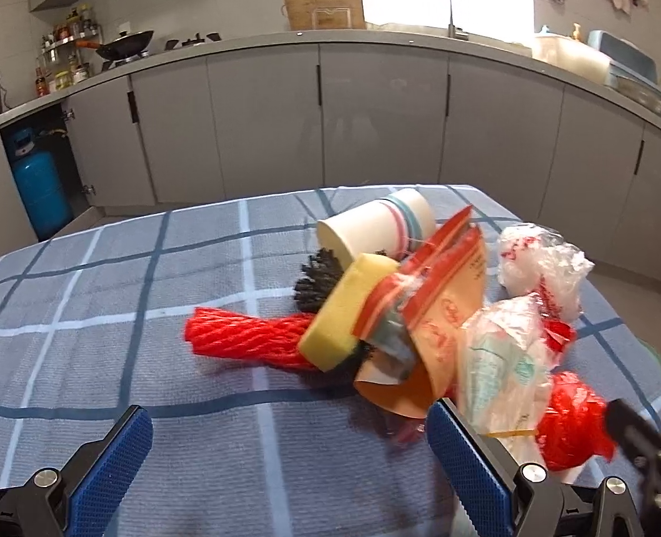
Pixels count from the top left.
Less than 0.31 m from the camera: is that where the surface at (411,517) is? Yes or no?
Yes.
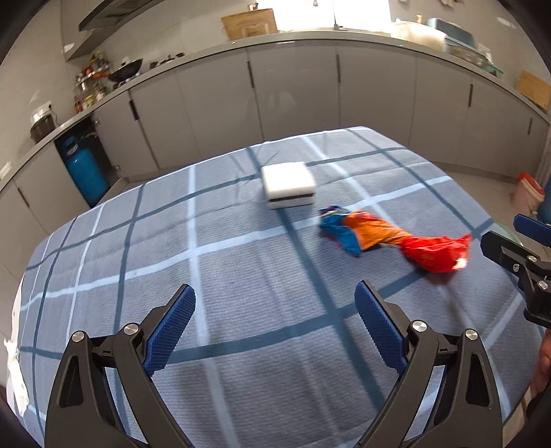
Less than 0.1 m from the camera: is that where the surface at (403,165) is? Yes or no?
No.
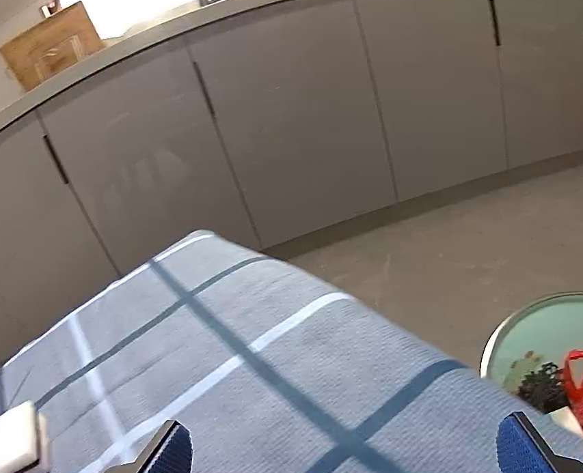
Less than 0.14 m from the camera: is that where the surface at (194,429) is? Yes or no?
No.
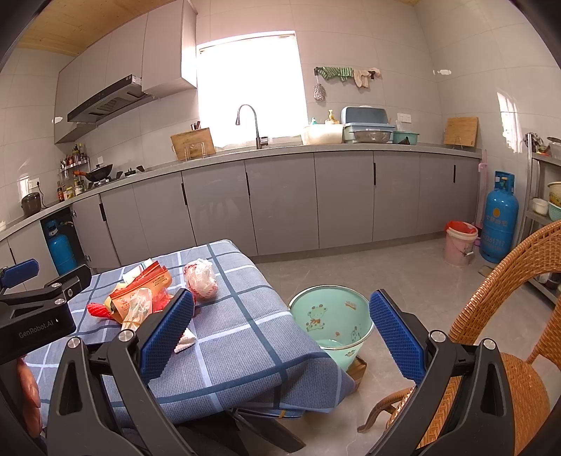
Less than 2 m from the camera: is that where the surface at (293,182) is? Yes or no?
Yes.
